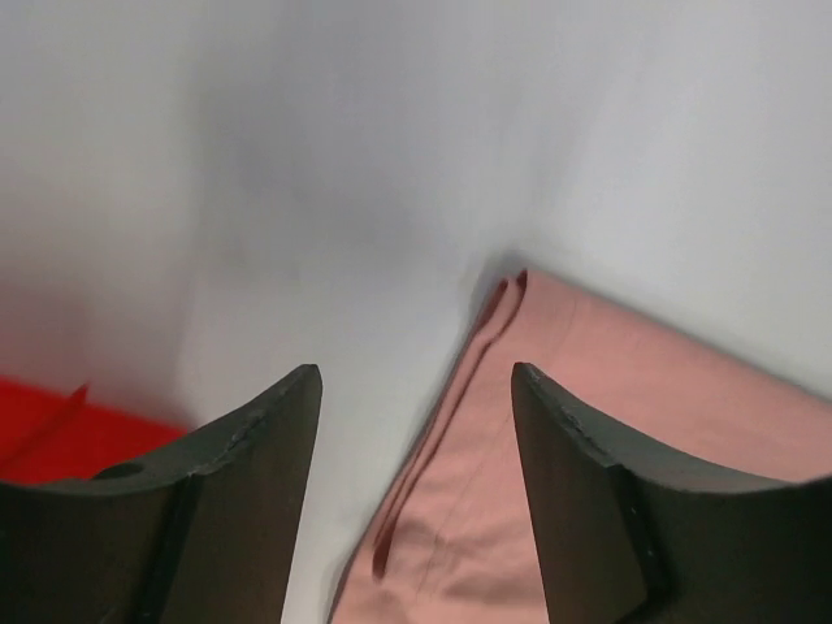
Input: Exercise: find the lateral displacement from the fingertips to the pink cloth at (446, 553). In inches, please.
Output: 0.5 inches to the right.
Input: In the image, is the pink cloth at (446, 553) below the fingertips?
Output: Yes.
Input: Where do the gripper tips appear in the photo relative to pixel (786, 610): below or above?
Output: Above.
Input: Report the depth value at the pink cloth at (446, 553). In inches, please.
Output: 8.1 inches.
